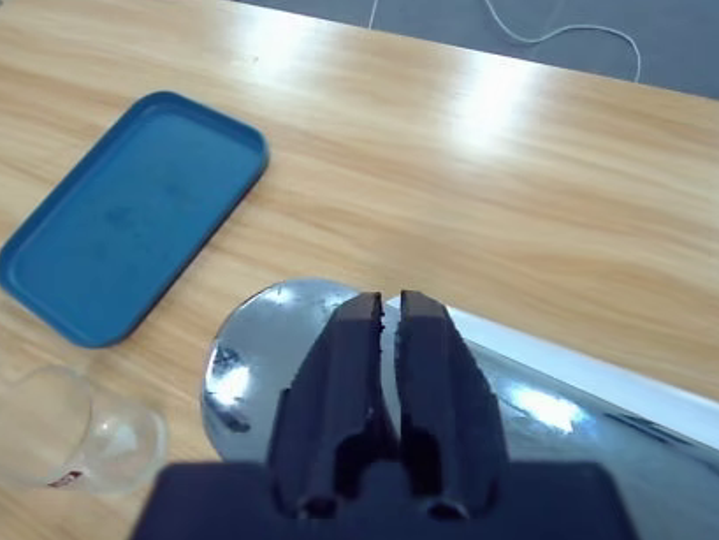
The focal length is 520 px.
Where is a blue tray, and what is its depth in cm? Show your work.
Position in the image: (92, 261)
Edge pixels: (42, 318), (215, 111)
Size in the image = √((215 − 42)² + (318 − 111)²) = 270 px
Physical size ≈ 23.6 cm
Distance = focal length × physical size ÷ size in the image = 520 × 23.6 ÷ 270 = 45.5 cm
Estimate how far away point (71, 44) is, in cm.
57.0
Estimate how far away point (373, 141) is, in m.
0.443
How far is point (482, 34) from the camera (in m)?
1.454
